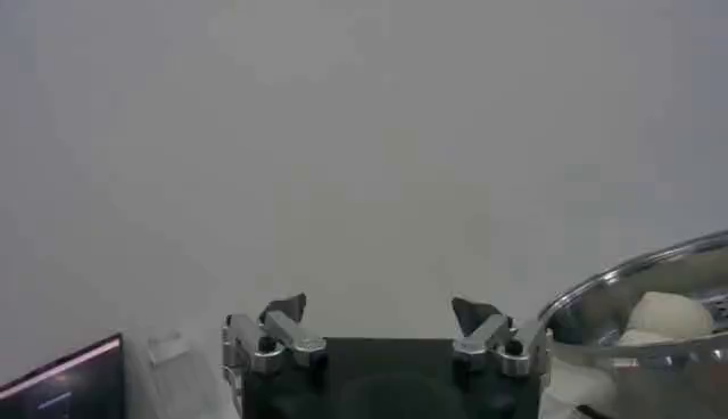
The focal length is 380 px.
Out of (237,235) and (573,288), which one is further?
(237,235)

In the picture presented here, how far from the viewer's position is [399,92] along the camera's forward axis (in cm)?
68.7

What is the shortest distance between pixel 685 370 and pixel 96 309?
3.007ft

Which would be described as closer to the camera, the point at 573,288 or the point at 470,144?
the point at 573,288

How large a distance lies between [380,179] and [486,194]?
0.639 feet

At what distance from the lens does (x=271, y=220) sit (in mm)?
706

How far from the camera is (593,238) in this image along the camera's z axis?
26.40 inches

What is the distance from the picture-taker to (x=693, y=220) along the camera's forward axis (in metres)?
0.66

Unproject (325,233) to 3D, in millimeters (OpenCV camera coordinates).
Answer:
(-66, 44, 697)

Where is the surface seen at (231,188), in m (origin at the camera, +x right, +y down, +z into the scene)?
(-0.247, -0.041, 0.711)

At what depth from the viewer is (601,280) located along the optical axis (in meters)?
0.50

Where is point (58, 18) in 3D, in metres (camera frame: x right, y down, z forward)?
(-0.589, -0.371, 0.727)

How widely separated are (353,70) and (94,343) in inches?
29.62

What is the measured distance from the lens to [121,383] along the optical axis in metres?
0.74

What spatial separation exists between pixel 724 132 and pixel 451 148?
47.7 centimetres

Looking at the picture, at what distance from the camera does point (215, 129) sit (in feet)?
2.33

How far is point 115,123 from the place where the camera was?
2.391 ft

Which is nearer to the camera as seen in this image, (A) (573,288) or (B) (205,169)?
(A) (573,288)

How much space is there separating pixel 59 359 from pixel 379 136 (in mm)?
785

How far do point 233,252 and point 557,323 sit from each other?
55.2 cm

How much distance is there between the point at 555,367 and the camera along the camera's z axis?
1.212 ft
